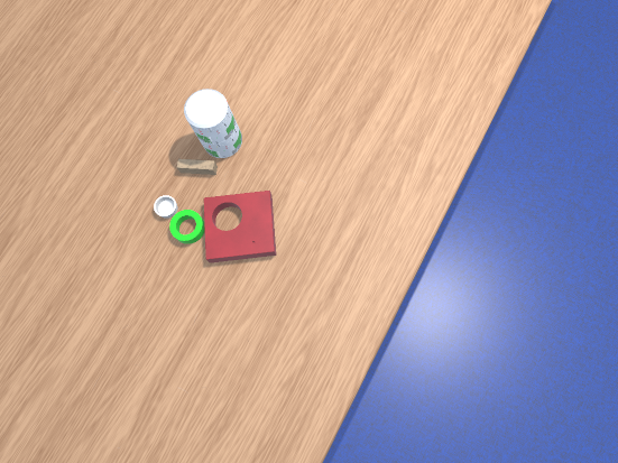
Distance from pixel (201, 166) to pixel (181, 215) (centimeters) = 8.6
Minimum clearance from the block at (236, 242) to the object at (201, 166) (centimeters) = 4.6
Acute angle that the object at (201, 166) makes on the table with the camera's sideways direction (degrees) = 5
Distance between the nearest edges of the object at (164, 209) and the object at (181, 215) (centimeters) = 0.7
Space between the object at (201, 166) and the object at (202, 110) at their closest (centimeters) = 1.3
